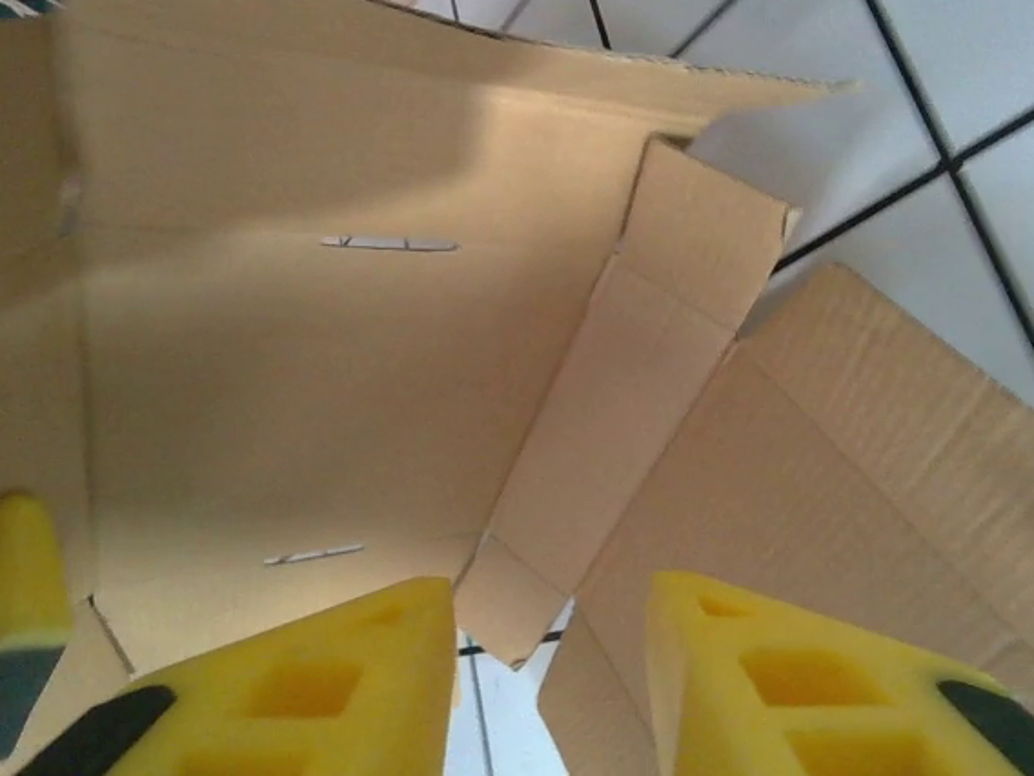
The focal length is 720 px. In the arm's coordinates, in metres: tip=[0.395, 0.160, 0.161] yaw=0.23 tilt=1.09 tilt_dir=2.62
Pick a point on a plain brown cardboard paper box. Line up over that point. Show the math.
Plain brown cardboard paper box: at (527, 412)
Where the gripper would land: (1029, 542)
Error right in the picture ≈ -0.142 m
Error up in the picture ≈ 0.043 m
Picture right, in the arm's axes = (cos(yaw), sin(yaw)) = (cos(0.23), sin(0.23)) = (0.974, 0.228)
Picture up, in the arm's axes = (-sin(yaw), cos(yaw)) = (-0.228, 0.974)
Move = error right × picture right + error up × picture up = -0.142 × (0.974, 0.228) + 0.043 × (-0.228, 0.974) = (-0.148, 0.010) m
Goal = tip + move = (0.395, 0.160) + (-0.148, 0.010) = (0.247, 0.170) m
Length of the move = √((-0.148)² + 0.010²) = 0.148 m
Lined up to begin with (within 0.02 m)? 0.148 ≥ 0.02, so no
